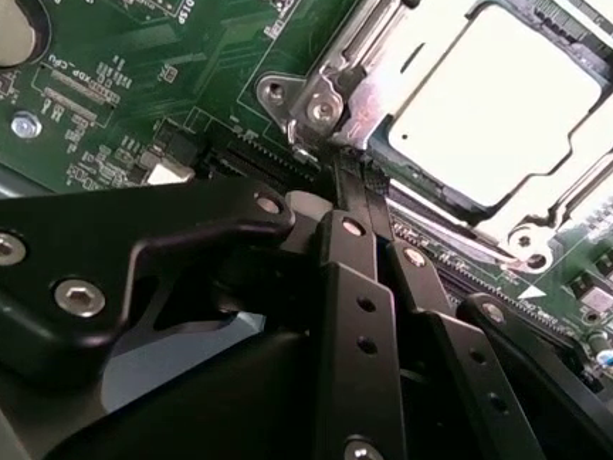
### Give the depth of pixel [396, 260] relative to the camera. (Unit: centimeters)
The camera is 11.8 centimeters from pixel [396, 260].

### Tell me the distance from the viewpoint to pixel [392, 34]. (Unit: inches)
Depth: 5.2 inches.

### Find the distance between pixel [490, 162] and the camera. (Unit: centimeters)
The depth is 14.7 centimeters.

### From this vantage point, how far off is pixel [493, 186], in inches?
Looks like 5.9 inches.

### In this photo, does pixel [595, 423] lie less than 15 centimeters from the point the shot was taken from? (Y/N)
Y

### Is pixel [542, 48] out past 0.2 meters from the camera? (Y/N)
N

